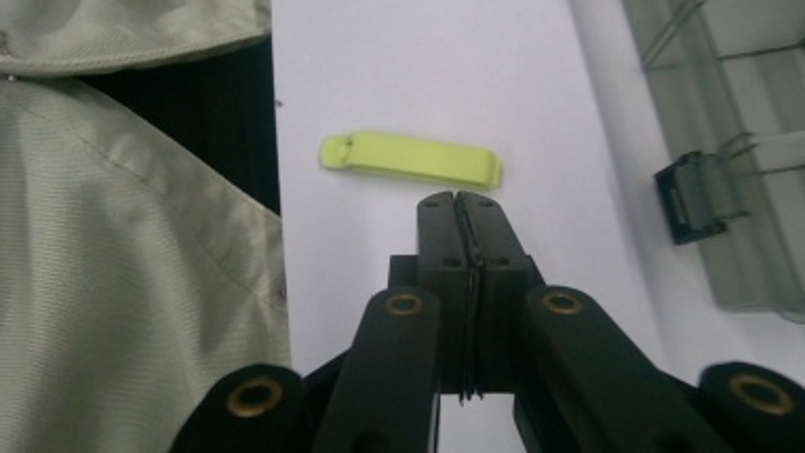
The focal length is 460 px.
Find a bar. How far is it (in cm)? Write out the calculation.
Position in the image: (411, 159)
Edge pixels: (322, 146), (499, 169)
Size in pixels = √((499 − 322)² + (169 − 146)²) = 178 px
Actual size ≈ 6.9 cm
Distance from the camera = focal length × actual size / size in pixels = 460 × 6.9 / 178 = 17.8 cm
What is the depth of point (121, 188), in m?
0.164
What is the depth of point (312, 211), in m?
0.176
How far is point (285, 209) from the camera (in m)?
0.177
